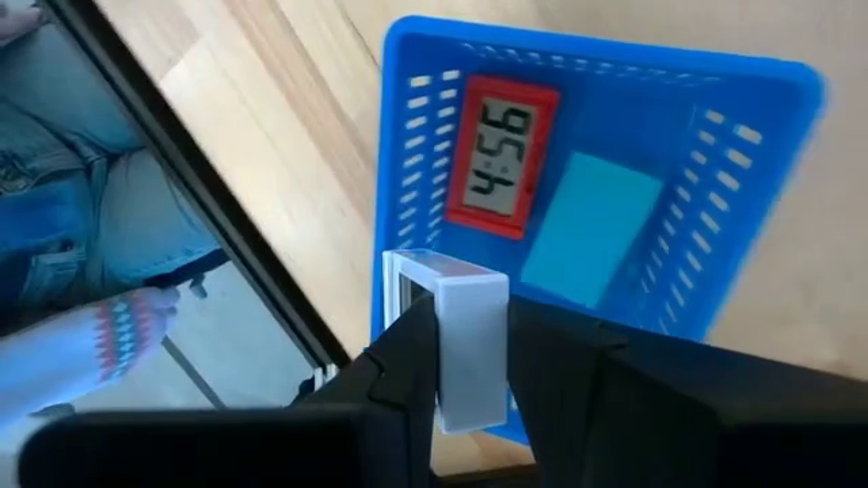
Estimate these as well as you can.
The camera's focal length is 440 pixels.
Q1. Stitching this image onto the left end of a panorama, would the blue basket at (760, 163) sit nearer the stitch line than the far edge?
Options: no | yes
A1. yes

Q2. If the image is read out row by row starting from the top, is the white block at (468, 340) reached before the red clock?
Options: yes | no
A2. no

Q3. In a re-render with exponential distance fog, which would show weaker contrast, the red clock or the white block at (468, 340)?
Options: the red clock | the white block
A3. the red clock

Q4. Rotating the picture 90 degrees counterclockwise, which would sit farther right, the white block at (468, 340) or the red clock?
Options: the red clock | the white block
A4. the white block

